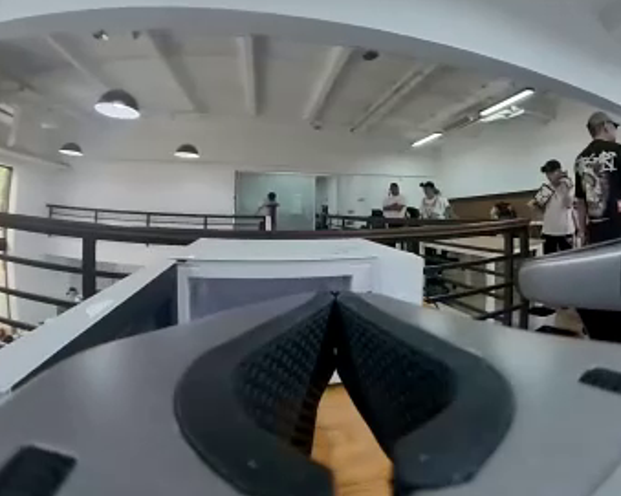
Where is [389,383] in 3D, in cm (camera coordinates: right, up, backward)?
(2.5, -4.5, -9.0)

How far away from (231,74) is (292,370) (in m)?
4.907

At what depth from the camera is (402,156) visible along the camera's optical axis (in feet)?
17.105

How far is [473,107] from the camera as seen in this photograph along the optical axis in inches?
157.39

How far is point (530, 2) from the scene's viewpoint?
137.5cm

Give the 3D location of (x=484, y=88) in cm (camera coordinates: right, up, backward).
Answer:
(295.5, 251.4, -355.3)

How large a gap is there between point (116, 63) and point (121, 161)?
2.031 meters

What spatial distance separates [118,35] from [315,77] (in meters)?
3.091

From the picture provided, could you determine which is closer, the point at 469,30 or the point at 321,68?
the point at 469,30

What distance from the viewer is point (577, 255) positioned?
0.099 m

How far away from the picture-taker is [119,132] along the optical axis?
4573 millimetres

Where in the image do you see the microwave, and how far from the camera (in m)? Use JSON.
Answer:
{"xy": [272, 277], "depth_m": 0.467}

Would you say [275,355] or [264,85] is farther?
[264,85]

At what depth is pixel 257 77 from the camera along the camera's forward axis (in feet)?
13.192

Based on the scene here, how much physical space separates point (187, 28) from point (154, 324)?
1641 mm

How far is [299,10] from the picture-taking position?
1.114 metres

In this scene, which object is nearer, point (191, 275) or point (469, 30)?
point (191, 275)

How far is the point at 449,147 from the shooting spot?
4.960 m
